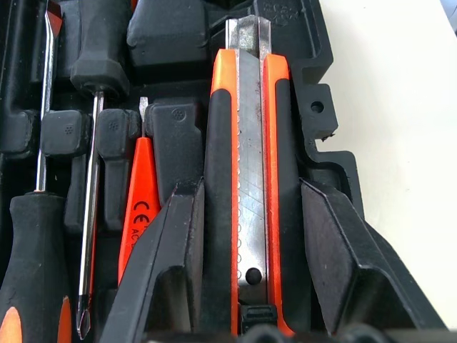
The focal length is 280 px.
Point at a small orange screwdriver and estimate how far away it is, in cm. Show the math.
Location: (143, 204)
Opposite edges: (129, 190), (157, 194)
Span in the image = sqrt((157 - 129)^2 + (194 - 190)^2) = 28 px
Physical span: about 1.1 cm
Distance = focal length * physical span / span in the image = 280 * 1.1 / 28 = 11.0 cm
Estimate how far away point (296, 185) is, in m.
0.090
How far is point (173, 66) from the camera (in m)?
0.126
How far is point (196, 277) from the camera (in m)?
0.066
